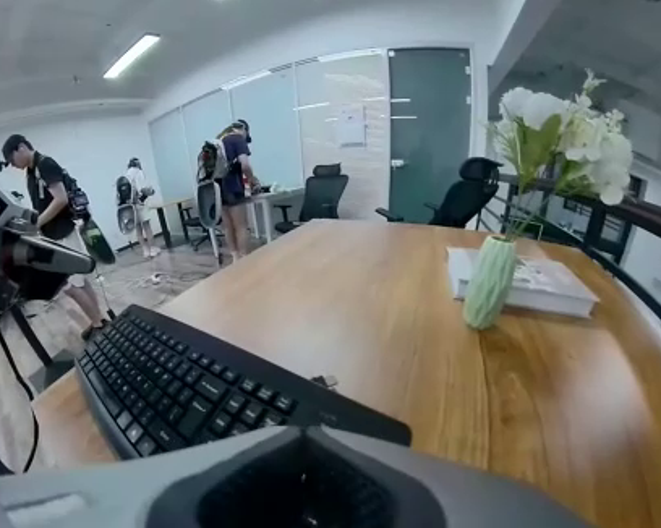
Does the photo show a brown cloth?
Nope
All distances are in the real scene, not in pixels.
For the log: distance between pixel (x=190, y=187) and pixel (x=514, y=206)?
4.71 meters
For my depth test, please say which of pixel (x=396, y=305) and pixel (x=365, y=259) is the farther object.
Pixel (x=365, y=259) is farther.
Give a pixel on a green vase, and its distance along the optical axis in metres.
(x=490, y=282), 0.29 meters
